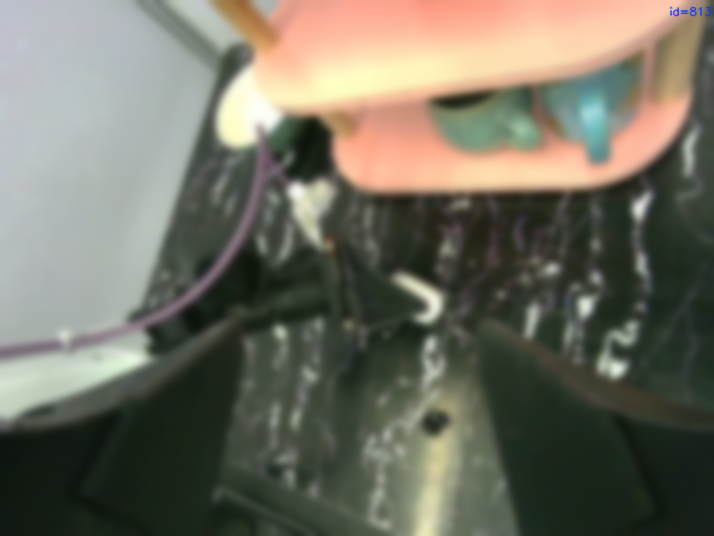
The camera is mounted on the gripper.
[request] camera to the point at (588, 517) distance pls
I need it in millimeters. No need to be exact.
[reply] ~76 millimetres.
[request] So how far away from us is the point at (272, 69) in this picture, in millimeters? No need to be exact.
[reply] ~440 millimetres.
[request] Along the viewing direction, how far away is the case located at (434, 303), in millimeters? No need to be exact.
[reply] ~476 millimetres.
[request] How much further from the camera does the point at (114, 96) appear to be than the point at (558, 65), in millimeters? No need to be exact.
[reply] ~436 millimetres.
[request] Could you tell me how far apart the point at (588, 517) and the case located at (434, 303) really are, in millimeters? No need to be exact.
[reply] ~402 millimetres.
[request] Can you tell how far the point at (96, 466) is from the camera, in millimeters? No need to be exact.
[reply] ~69 millimetres.
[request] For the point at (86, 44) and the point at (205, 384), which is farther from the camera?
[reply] The point at (86, 44).
